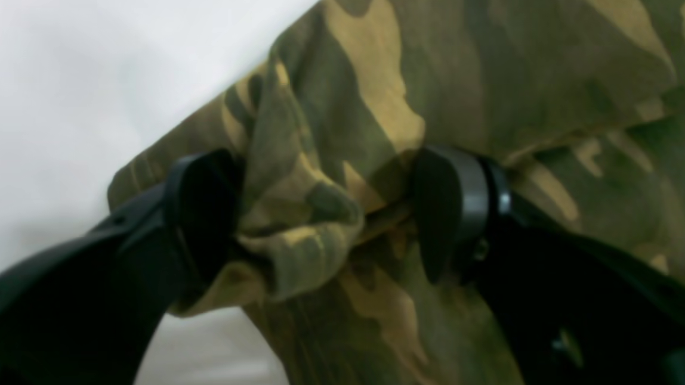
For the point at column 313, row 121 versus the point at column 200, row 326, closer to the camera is the point at column 313, row 121.
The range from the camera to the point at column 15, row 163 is 17.5 centimetres.
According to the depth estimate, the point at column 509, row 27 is 9.3 centimetres from the camera.
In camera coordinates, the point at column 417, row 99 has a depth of 9.9 centimetres.
